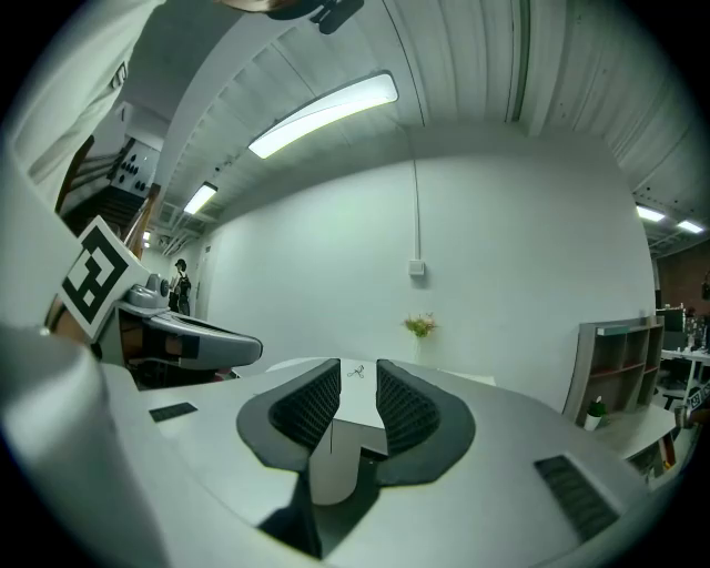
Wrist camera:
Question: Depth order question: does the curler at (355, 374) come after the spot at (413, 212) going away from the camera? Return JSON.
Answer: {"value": false}

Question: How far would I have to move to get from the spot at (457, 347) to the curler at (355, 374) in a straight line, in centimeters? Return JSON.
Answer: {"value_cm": 56.0}

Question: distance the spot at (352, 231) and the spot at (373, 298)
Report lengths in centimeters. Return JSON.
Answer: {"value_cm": 52.7}

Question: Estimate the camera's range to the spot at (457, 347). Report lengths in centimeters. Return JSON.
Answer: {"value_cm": 78.2}

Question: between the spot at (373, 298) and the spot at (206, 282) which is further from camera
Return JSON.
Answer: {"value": "spot at (206, 282)"}

